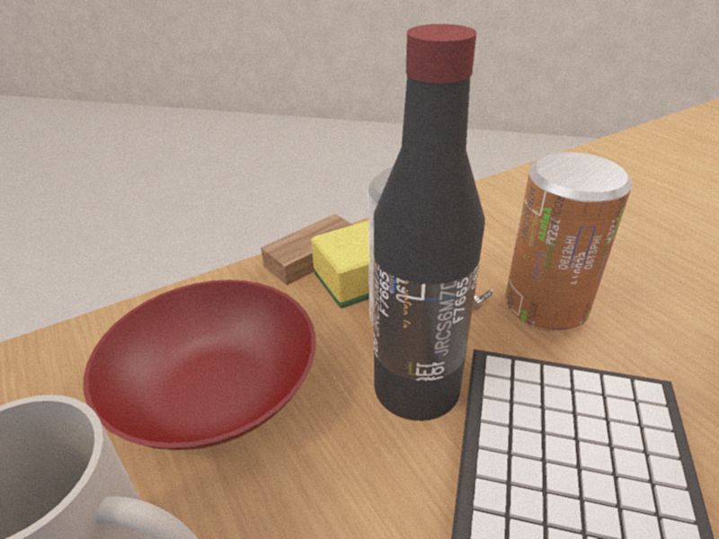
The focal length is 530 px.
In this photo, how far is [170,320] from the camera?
15.47 inches

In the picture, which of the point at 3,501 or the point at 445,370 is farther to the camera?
the point at 445,370

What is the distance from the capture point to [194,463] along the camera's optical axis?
32.3cm

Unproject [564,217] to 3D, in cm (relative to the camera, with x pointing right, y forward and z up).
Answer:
(13.4, 34.5, 3.4)

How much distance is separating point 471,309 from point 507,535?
0.392 feet

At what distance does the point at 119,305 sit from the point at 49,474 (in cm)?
20.6

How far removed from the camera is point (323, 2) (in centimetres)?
250.8

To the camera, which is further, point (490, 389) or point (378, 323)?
point (490, 389)

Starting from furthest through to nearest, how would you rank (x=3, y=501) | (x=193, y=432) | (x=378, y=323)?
1. (x=193, y=432)
2. (x=378, y=323)
3. (x=3, y=501)

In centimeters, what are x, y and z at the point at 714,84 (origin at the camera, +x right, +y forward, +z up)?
(156.8, 233.4, 81.7)

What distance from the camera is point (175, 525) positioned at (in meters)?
0.21

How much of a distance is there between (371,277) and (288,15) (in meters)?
2.55

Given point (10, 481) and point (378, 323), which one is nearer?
point (10, 481)

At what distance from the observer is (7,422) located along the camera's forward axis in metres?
0.23

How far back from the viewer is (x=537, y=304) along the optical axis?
0.39 metres

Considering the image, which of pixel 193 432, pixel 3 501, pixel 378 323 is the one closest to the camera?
pixel 3 501

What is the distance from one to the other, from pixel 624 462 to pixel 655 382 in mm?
75

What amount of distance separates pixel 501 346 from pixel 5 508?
1.031 feet

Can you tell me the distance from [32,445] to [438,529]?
20.7 cm

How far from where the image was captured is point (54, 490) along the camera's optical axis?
26.1 centimetres

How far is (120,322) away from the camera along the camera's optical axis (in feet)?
1.21

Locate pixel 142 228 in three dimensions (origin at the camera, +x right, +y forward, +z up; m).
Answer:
(-0.829, 2.016, 0.156)

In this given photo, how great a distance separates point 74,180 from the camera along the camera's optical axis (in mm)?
2345
